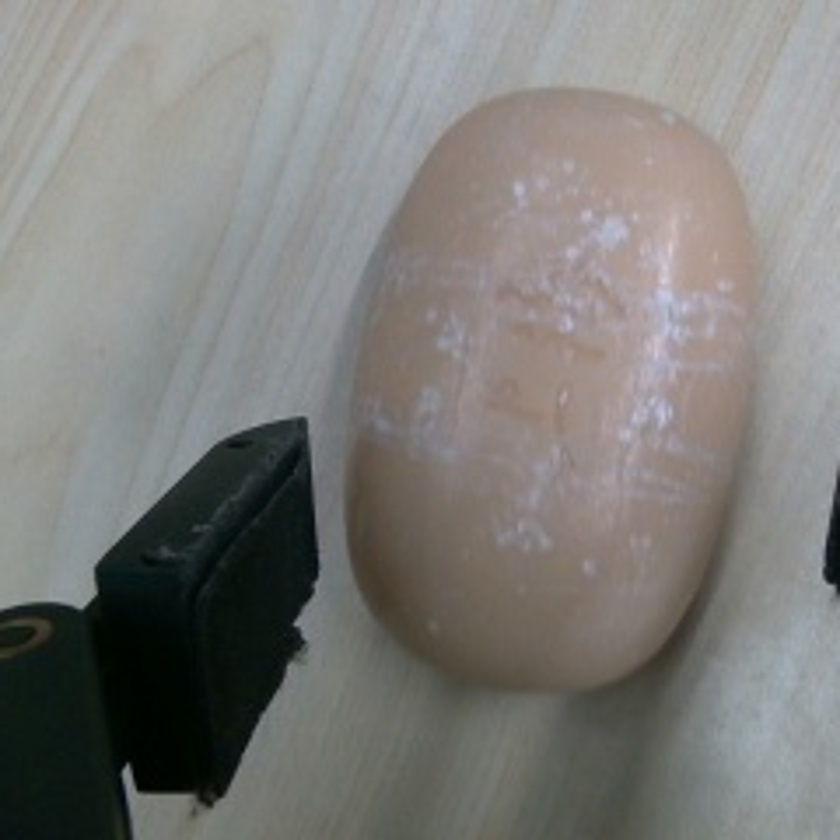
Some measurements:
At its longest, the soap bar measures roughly 8.7 cm.
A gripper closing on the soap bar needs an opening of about 5.8 cm.
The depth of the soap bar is 10.4 cm.
